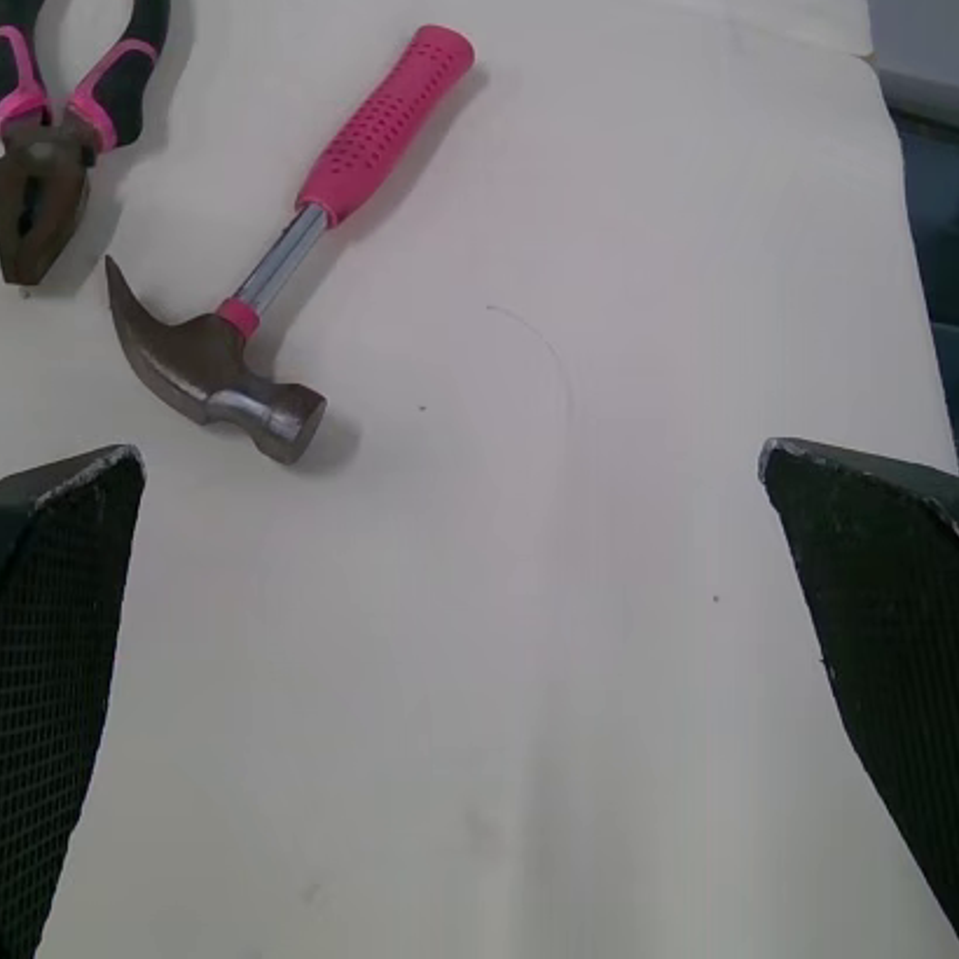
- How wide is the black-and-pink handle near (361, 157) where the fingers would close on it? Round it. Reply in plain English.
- Around 0.02 metres across.
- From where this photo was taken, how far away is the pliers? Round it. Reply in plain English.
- It's roughly 0.26 metres from the lens.
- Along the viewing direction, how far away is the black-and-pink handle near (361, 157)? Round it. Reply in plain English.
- 0.28 metres or so.
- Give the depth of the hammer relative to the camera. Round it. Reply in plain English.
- I'd estimate 0.23 metres.
